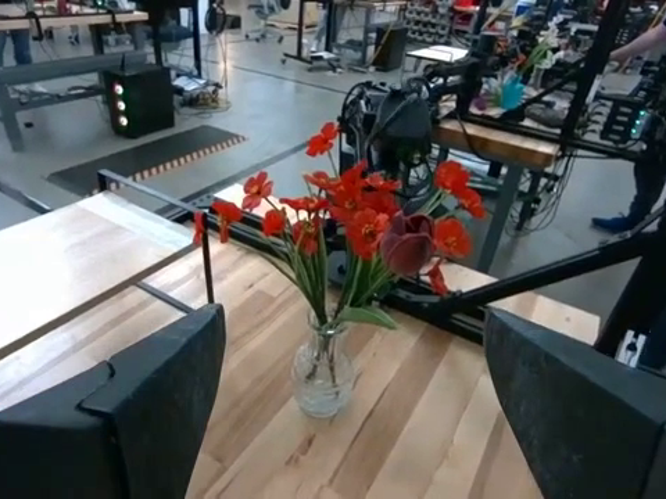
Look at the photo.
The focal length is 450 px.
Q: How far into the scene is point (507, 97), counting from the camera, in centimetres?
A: About 165.6 centimetres.
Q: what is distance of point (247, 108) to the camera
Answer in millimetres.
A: About 4259 millimetres.
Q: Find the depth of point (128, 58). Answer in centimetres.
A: About 334.6 centimetres.
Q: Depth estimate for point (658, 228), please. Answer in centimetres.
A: About 47.8 centimetres.
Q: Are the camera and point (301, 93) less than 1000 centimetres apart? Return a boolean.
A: True
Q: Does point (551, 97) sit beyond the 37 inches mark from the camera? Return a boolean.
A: True
